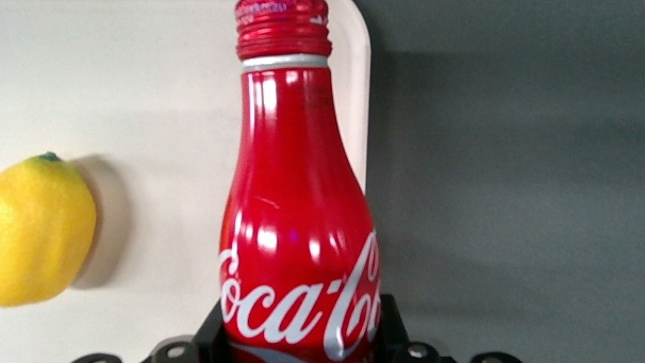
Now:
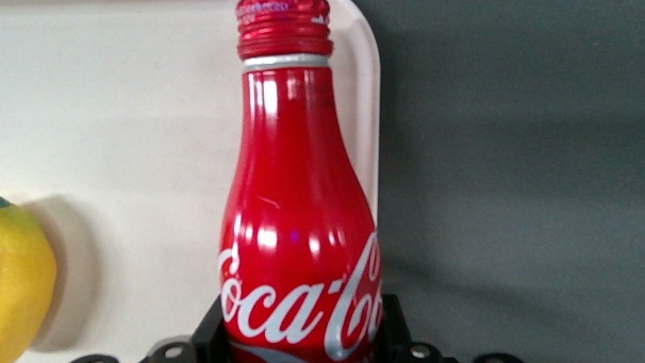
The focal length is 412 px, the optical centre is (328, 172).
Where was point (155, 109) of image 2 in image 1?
[182, 82]
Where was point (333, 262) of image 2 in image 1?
moved
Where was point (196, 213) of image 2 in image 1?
[215, 170]
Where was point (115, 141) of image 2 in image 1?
[147, 108]
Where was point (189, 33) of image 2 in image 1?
[213, 19]
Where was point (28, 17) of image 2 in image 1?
[73, 1]
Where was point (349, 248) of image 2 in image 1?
moved
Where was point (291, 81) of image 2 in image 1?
moved
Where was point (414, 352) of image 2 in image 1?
on the gripper
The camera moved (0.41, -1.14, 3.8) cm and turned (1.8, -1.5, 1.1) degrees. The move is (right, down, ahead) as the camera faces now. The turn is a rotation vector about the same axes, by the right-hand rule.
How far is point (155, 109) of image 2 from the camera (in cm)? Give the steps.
Same point in image 1: (182, 82)
Lens distortion: small
Without the rotation = (182, 82) rotated by (-1.8, 1.5, -1.1) degrees = (193, 99)
Parallax in x = 193 − 155 = 38 px
Pixels from centre = 193 − 328 = -135 px
Depth = (focal length × move right − pixels from centre × move ahead) / parallax = (412 × 0.41 − (-135) × 3.8) / 38 = (168.92 − (-513)) / 38 = 681.92 / 38 = 17.9 cm
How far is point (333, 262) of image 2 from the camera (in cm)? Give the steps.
Same point in image 1: it moved, so can't triangulate
Estimated depth ≈ 11.0 cm
